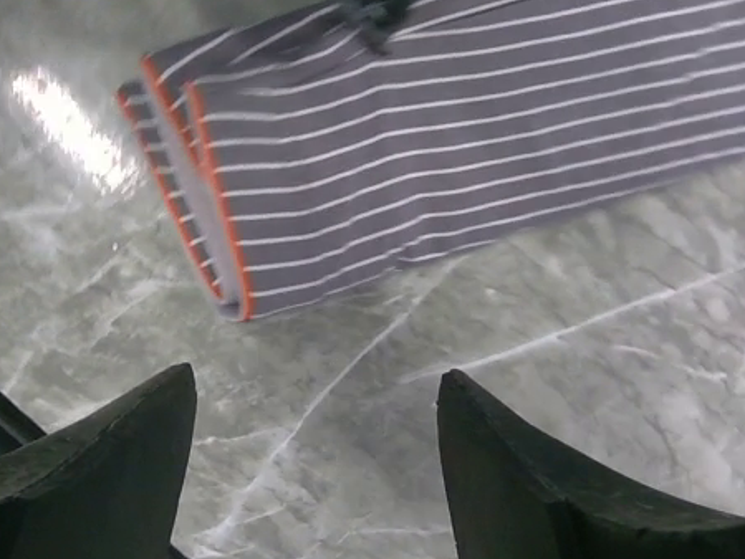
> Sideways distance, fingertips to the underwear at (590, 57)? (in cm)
8.1 cm to the right, approximately.
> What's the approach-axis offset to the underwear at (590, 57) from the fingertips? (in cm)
I'd say 10.0 cm.
